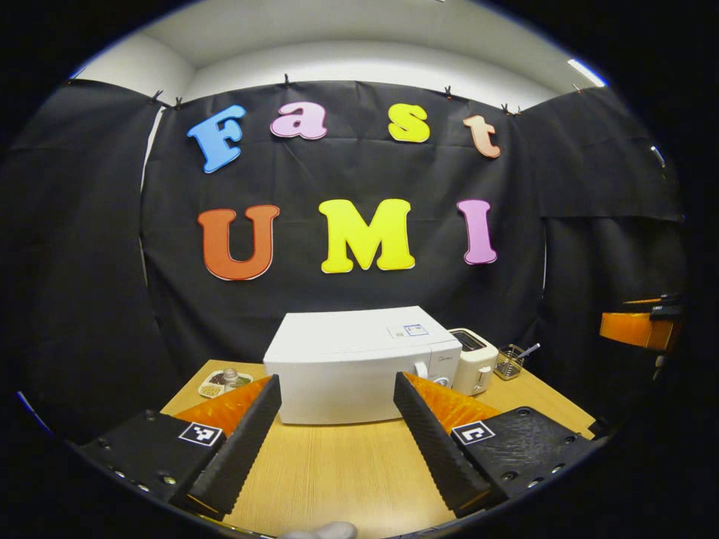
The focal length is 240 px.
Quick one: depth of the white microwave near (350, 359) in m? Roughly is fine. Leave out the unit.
0.40
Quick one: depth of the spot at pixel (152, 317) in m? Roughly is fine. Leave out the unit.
0.64
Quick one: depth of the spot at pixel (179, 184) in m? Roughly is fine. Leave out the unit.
0.67
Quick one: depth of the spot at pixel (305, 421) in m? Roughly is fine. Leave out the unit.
0.43
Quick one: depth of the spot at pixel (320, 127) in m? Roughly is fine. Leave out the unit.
0.77
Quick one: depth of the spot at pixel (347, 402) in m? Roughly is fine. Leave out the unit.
0.42
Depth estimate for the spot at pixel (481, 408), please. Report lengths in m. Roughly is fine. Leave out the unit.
0.09
